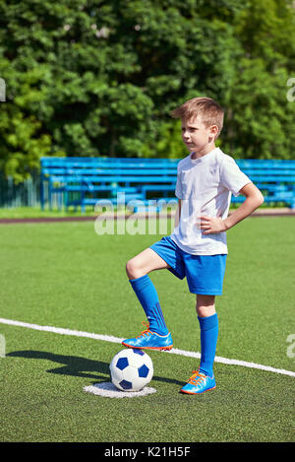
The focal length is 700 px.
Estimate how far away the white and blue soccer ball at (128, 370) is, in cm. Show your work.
Edges: (109, 370), (153, 370)
Physical span ≈ 28.0 cm
Span in pixels = 153 - 109 = 44 px
Depth = focal length * physical span / span in pixels = 700 * 28.0 / 44 = 445.5 cm
